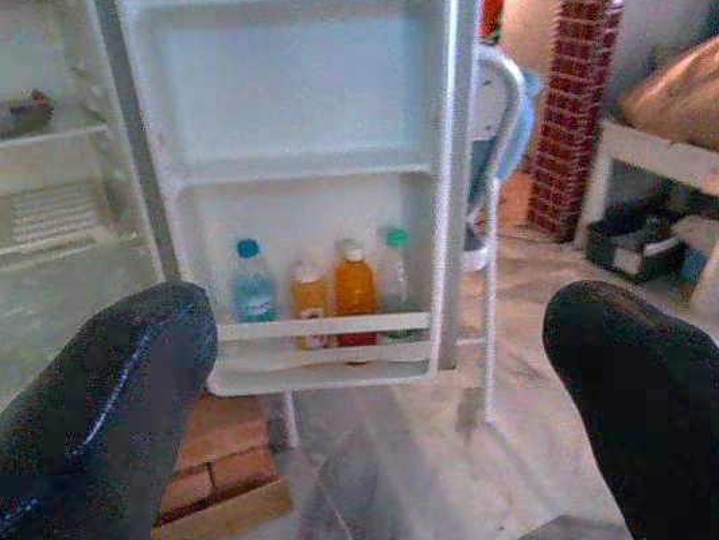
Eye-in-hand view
Q1. Compare pixel (19,268) with pixel (702,404): which one is closer to the camera?
A1. Pixel (702,404) is the nearer one.

Q2. How far does the camera sit from pixel (55,321)?
A2. The depth is 0.84 m.

Q3. distance from camera to pixel (617,470)?
A3. Pixel (617,470) sits about 0.08 m away.

Q4. Determine whether pixel (127,162) is positioned at a distance of less than 0.3 m from the camera. (yes/no)
A4. No.

Q5. how far away is pixel (182,175) from the camera in this shot
A5. It's about 0.66 m away.

Q6. What's the straight distance from pixel (19,268) over to pixel (182,175)?
A6. 0.33 m or so.

Q7. Depth to pixel (127,255), please.
A7. The camera is 0.80 m from pixel (127,255).

